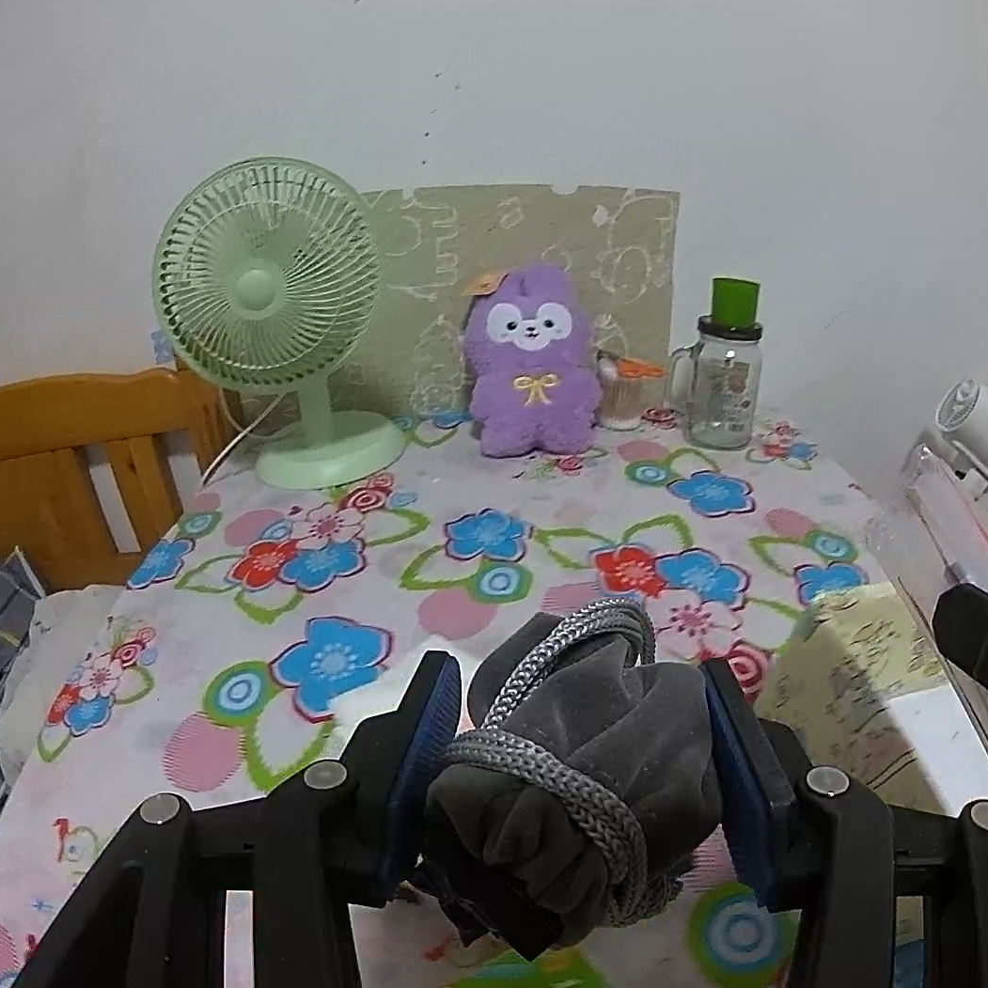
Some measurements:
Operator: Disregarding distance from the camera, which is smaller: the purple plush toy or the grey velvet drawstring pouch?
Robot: the grey velvet drawstring pouch
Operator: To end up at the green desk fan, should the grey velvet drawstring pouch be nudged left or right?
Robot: left
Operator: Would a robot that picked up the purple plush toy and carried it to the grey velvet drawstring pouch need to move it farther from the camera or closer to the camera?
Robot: closer
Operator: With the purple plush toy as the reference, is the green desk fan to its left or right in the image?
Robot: left
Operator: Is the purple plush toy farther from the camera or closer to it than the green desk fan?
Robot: farther
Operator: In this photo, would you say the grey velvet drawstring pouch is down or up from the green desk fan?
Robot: down
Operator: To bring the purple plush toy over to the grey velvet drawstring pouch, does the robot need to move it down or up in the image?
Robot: down
